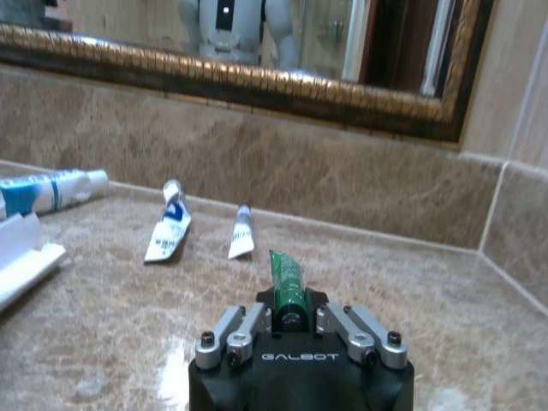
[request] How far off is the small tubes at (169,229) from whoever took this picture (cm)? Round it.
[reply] about 37 centimeters
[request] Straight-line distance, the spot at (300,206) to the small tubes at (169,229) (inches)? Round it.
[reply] about 9 inches
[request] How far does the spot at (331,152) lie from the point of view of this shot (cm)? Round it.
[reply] about 46 centimeters
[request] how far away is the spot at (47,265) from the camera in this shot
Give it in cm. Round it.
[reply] about 27 centimeters
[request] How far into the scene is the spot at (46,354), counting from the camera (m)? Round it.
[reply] about 0.20 meters
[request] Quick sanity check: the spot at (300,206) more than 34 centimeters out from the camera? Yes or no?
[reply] yes
